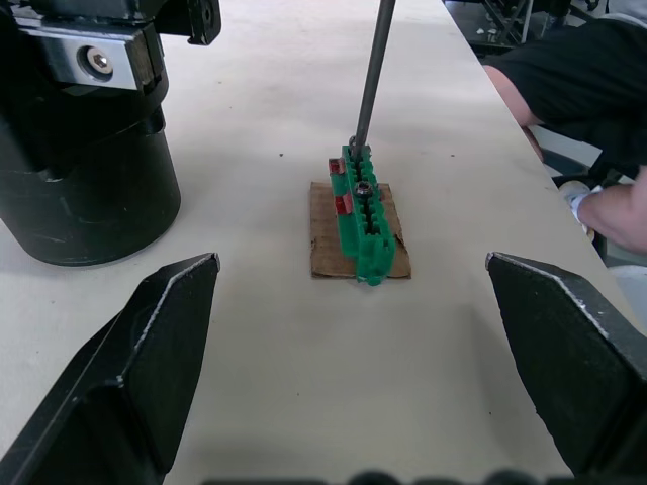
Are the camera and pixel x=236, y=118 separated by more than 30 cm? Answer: No.
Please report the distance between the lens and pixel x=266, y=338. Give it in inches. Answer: 4 in.
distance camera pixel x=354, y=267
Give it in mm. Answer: 113 mm.
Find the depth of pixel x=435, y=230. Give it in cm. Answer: 13 cm.
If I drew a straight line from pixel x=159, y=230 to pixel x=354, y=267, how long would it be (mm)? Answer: 59 mm.
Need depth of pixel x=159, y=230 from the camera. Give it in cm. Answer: 12 cm.
